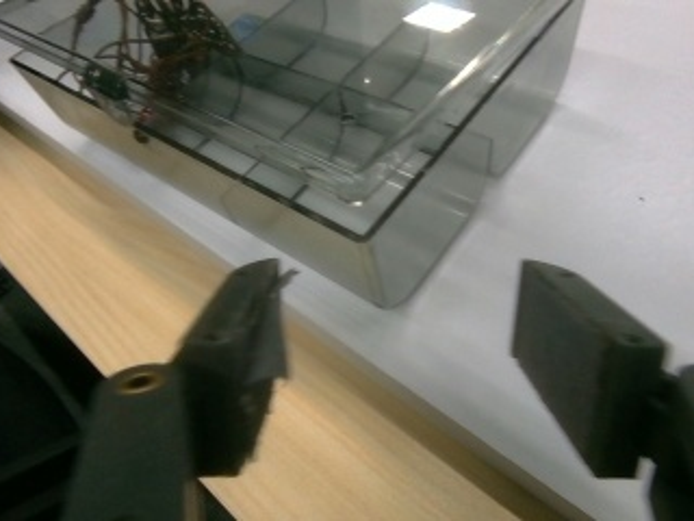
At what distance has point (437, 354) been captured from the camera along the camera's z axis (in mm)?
137

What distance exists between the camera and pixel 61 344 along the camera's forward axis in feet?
0.994

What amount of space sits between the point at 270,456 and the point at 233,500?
15 mm

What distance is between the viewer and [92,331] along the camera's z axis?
18.4cm

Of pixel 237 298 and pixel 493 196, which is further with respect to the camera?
pixel 493 196

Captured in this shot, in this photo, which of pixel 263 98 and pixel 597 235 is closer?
pixel 597 235

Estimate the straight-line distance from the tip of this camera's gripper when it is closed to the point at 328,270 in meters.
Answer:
0.034

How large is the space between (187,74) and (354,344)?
0.138 meters

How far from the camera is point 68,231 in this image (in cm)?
21.9

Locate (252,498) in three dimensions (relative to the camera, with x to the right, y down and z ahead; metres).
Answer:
(-0.026, 0.067, 0.133)

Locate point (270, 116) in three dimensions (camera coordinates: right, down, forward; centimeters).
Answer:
(-3.3, -6.2, 20.4)

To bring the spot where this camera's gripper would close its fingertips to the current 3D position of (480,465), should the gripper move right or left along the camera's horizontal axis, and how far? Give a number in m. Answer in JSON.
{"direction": "right", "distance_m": 0.025}

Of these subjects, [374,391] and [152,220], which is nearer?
[374,391]

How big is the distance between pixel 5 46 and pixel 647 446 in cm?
37.5

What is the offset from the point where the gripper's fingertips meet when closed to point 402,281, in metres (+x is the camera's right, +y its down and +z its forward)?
(0.005, -0.001, 0.022)

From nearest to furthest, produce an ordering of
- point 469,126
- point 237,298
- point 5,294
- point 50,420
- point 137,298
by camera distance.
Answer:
1. point 237,298
2. point 469,126
3. point 137,298
4. point 50,420
5. point 5,294

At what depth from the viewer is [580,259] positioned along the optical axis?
14.5cm

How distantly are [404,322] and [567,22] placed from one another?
0.110m

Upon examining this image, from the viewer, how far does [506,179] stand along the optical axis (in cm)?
16.7

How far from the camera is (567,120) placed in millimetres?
176

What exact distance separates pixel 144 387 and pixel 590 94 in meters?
0.189

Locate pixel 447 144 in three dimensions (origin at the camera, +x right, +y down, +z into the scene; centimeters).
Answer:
(2.6, -3.0, 12.0)

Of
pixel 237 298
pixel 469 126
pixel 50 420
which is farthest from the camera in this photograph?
pixel 50 420

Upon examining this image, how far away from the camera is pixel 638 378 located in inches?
2.64

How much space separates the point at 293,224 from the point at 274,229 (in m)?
0.017

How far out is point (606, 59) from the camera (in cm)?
19.1

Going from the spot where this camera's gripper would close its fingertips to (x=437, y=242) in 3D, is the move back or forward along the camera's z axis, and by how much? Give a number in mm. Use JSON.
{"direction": "forward", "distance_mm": 32}
